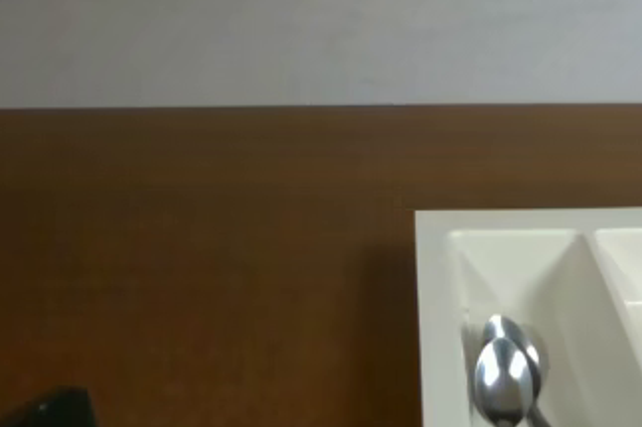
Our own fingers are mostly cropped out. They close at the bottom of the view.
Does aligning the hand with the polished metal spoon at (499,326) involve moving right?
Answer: yes
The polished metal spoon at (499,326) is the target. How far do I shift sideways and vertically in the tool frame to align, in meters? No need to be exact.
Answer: right: 0.04 / down: 0.13
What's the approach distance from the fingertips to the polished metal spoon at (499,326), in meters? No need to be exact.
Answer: 0.18
